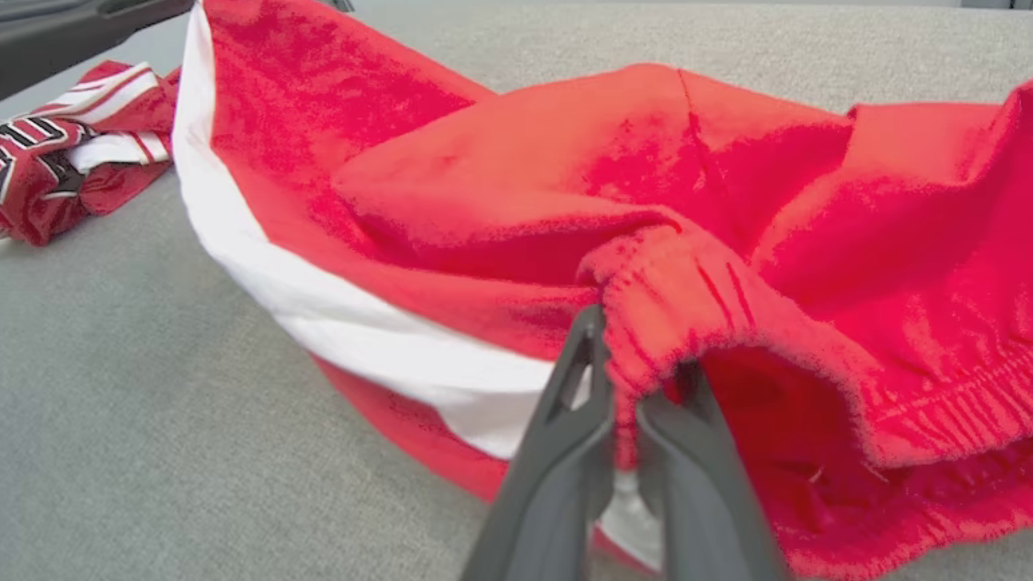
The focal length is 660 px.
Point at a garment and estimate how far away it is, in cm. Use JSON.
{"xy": [62, 162], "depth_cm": 42.4}
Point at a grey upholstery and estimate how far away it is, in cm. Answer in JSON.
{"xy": [193, 548], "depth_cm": 25.1}
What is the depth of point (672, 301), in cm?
9.5
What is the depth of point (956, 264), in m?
0.169
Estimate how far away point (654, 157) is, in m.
0.182
